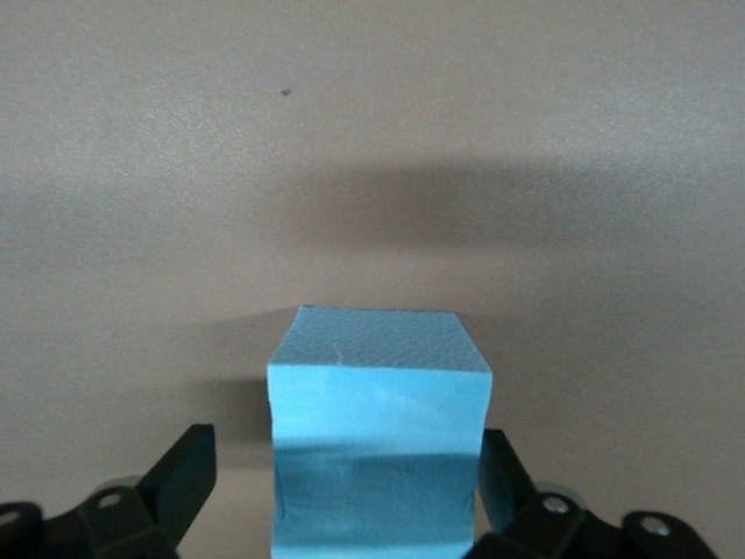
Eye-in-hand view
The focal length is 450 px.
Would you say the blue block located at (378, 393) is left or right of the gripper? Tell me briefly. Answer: From what I can see, right.
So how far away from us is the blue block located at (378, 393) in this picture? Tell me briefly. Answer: It's 115 millimetres away.
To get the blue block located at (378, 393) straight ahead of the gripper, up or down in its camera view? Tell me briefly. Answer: In the picture, up.
